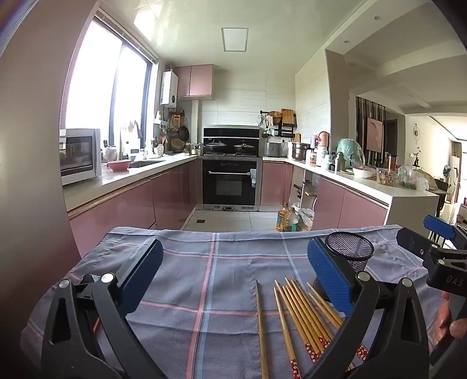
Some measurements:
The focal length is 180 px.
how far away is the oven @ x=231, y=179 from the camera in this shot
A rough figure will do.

about 251 centimeters

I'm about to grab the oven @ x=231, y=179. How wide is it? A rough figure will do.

about 83 centimeters

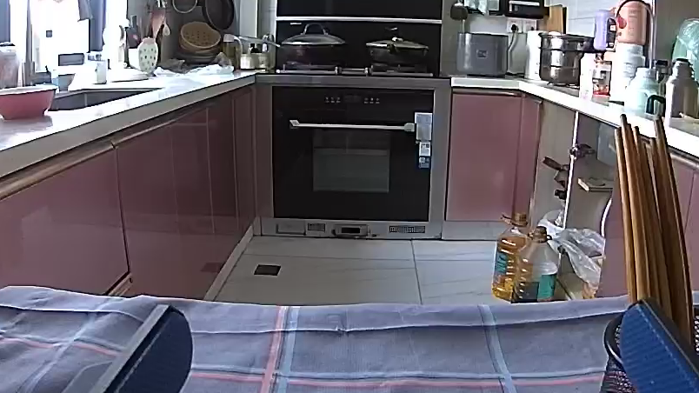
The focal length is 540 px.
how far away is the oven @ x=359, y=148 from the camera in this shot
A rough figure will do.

about 251 centimeters

